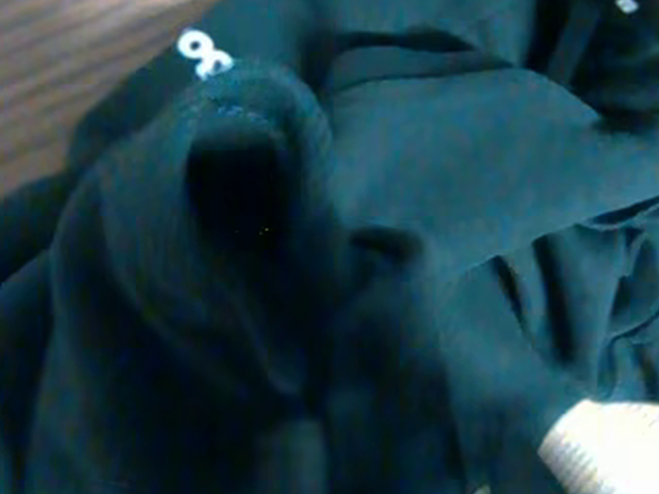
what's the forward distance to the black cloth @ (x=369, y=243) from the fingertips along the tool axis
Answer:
around 7.7 centimetres
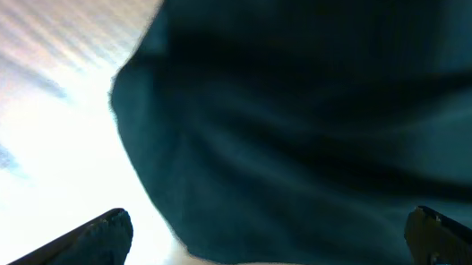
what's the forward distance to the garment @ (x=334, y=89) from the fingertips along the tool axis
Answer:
around 10.0 centimetres
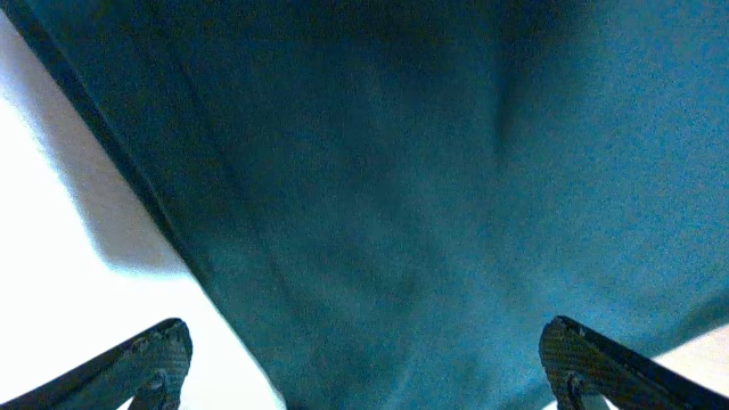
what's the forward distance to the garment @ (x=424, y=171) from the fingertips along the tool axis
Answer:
around 4.5 centimetres
